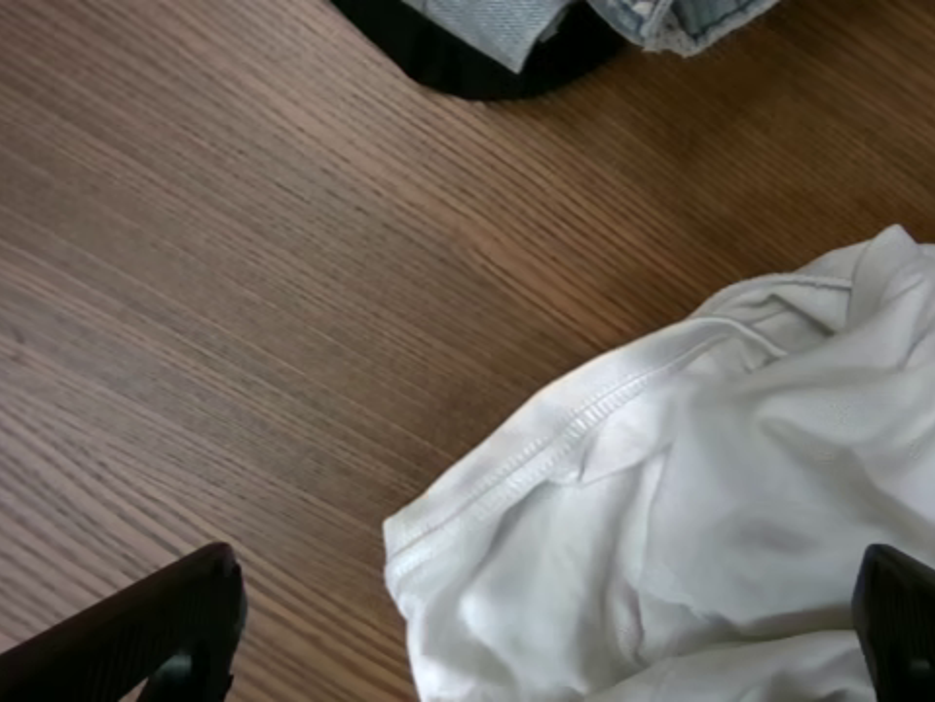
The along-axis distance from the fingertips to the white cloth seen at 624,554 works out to 7 cm.
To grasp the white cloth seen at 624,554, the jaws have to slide right.
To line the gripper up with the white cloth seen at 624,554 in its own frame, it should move 2 cm to the right and 7 cm down.
